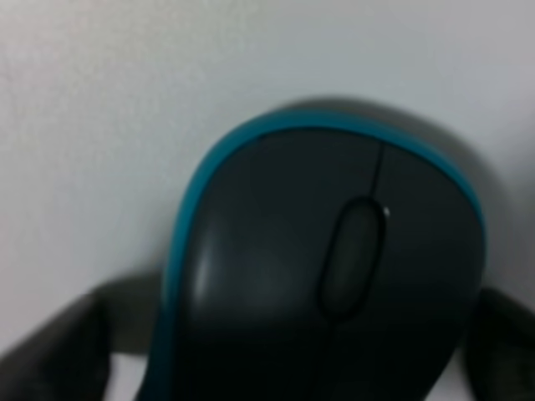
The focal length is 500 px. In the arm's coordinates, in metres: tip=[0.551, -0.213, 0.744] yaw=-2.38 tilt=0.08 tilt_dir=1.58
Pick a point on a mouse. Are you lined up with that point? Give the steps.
Mouse: pixel (326, 263)
Where the gripper would land: (285, 332)
Error right in the image ≈ 0.009 m
Error up in the image ≈ 0.026 m
Image right, in the arm's axes = (cos(yaw), sin(yaw)) = (cos(-2.38), sin(-2.38)) = (-0.724, -0.690)
Image up, in the arm's axes = (-sin(yaw), cos(yaw)) = (0.690, -0.724)
Move = error right × image right + error up × image up = 0.009 × (-0.724, -0.690) + 0.026 × (0.690, -0.724) = (0.011, -0.025) m
Goal = tip + move = (0.551, -0.213) + (0.011, -0.025) = (0.562, -0.238) m
Length of the move = √(0.011² + (-0.025)²) = 0.027 m
Lined up (within 0.02 m)? 0.027 ≥ 0.02, so no
